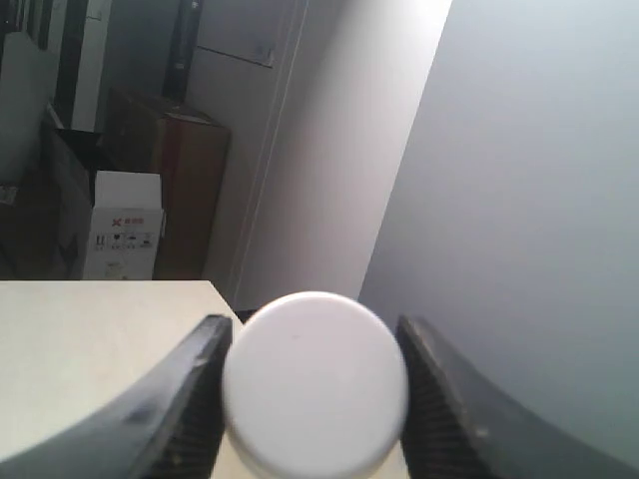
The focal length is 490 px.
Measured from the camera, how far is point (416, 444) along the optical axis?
0.222 feet

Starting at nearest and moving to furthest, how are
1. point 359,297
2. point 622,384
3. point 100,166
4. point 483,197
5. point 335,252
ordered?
point 622,384 → point 483,197 → point 359,297 → point 335,252 → point 100,166

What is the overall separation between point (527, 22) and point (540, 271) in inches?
15.39

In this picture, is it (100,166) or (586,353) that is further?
(100,166)

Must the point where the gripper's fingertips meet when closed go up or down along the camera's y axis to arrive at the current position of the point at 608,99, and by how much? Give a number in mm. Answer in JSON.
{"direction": "up", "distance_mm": 195}

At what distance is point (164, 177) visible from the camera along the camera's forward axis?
1803 mm

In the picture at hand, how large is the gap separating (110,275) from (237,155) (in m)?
0.613

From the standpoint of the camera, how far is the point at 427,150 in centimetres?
92.9

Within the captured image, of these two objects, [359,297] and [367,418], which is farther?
[359,297]

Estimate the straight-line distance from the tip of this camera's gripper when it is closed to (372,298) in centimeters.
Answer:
94.5

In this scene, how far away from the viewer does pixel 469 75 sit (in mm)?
866

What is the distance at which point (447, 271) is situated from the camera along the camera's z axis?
2.887ft

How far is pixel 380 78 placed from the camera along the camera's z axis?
1.216m

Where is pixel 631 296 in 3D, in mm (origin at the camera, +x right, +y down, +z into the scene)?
(401, 99, 636)

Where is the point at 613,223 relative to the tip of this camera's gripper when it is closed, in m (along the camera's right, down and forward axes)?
(0.393, -0.027, 0.540)

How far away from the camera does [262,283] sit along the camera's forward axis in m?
1.600

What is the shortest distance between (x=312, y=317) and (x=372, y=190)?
3.622 feet

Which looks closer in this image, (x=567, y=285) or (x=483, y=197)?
(x=567, y=285)

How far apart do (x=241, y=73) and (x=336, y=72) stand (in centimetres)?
62.6

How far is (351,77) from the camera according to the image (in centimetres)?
131.8

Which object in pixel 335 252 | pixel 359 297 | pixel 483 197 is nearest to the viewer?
pixel 483 197

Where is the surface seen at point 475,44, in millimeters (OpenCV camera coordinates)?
(273, -304, 861)

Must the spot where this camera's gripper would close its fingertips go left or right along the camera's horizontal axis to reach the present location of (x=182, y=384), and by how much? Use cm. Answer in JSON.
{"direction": "left", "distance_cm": 2.2}

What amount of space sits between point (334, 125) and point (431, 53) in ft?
1.189

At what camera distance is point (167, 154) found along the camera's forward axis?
70.04 inches

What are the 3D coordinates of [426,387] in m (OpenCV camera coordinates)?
(0.020, 0.031, 0.091)

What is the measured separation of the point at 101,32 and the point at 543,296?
341.8 centimetres
